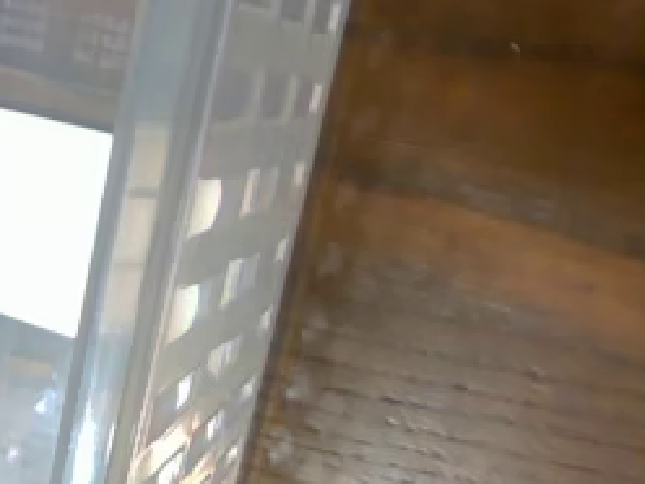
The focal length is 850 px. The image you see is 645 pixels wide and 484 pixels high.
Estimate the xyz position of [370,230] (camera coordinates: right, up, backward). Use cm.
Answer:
(0.8, 0.2, -16.4)

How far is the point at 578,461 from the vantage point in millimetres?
160

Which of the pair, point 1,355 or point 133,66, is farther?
point 1,355

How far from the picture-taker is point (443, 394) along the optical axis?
6.47 inches

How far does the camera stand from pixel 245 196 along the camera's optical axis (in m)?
0.157

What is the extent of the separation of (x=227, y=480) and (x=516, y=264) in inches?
2.84

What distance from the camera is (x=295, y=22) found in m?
0.155

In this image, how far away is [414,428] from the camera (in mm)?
166

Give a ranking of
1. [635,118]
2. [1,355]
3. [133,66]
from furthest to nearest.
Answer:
[1,355] → [133,66] → [635,118]

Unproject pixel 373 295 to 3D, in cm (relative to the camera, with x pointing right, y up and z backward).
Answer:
(0.9, -1.0, -16.5)

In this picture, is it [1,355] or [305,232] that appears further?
[1,355]

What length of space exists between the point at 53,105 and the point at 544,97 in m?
0.101

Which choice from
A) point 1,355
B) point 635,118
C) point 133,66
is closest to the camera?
point 635,118

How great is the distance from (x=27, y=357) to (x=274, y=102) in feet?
0.300

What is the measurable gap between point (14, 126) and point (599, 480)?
140mm

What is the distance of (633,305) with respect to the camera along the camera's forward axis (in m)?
0.154

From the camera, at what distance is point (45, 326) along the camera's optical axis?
0.193 metres

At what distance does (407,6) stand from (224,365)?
74mm

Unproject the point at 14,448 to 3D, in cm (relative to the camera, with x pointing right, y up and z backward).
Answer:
(-7.8, -5.2, -20.2)

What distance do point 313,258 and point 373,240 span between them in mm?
12

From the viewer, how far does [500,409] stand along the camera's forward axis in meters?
0.162

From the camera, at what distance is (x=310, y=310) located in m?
0.168
